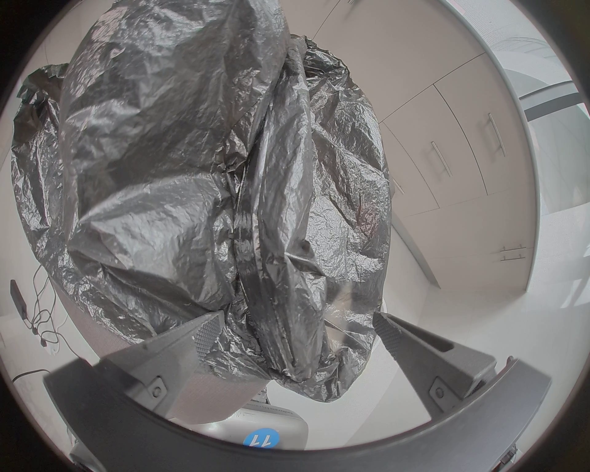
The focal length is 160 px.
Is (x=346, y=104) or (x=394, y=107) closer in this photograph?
(x=346, y=104)

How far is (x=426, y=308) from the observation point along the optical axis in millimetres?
944

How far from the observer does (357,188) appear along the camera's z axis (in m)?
0.123

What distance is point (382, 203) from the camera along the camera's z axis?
124 mm

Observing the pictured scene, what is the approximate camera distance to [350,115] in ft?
0.430

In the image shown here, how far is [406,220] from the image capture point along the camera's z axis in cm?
73.8

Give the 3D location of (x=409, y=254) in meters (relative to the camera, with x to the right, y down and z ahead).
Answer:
(0.787, 0.123, 0.946)

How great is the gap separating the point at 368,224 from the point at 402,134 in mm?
586

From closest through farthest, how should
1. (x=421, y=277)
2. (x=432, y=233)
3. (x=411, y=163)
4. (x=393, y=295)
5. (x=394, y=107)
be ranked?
(x=394, y=107)
(x=411, y=163)
(x=432, y=233)
(x=393, y=295)
(x=421, y=277)

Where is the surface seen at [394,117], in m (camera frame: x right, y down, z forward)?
(0.346, -0.417, 0.415)

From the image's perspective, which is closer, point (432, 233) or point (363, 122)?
point (363, 122)

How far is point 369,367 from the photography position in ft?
2.249

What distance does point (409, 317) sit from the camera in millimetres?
884

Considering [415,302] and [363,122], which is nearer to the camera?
[363,122]

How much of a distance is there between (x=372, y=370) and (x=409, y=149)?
1.119 m

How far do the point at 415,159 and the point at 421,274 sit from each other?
0.925 metres

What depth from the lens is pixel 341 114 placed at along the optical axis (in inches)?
5.24

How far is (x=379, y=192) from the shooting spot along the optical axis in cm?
12.4

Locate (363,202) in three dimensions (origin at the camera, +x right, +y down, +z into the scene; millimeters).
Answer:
(56, -29, 123)

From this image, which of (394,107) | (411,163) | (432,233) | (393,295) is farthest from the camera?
(393,295)

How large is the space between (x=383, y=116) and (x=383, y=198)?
0.559m

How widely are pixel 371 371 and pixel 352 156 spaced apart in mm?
1082

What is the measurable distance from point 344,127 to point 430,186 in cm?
64.8
